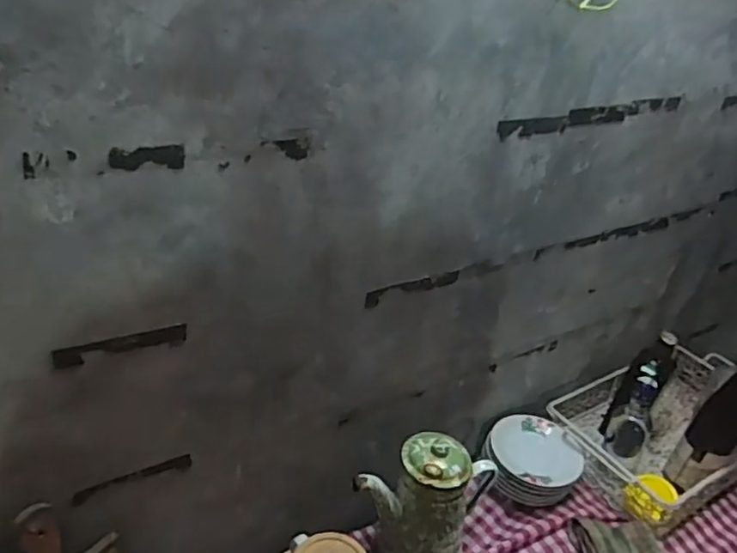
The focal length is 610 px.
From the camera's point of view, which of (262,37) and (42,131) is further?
(262,37)

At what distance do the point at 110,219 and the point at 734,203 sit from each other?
114.5cm

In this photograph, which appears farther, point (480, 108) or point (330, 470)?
point (330, 470)

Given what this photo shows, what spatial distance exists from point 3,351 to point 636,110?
82.9cm

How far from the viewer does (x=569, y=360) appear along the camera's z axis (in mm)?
1147

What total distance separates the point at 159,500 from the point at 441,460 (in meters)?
0.364

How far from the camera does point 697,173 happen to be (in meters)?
1.047

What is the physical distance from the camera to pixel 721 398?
0.980 meters

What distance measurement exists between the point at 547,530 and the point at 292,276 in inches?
23.97

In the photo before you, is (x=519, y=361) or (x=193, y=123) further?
(x=519, y=361)

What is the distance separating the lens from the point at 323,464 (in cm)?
84.9

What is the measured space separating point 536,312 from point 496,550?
0.374 metres

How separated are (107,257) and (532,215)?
0.560m

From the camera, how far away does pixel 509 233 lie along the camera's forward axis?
83.9cm

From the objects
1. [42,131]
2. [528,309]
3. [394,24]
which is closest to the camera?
[42,131]

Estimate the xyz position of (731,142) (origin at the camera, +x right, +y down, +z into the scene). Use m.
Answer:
(0.620, -0.228, 1.038)

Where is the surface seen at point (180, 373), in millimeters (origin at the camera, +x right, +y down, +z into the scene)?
(-199, 102, 644)

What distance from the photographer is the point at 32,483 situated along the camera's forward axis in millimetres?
612

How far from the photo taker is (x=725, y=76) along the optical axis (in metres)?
0.948

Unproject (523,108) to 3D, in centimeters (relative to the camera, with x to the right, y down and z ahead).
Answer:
(18.6, -20.1, 72.8)

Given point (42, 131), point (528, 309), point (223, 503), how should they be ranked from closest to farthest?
1. point (42, 131)
2. point (223, 503)
3. point (528, 309)

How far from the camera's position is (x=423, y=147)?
67.2 cm

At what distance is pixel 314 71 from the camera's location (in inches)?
21.98
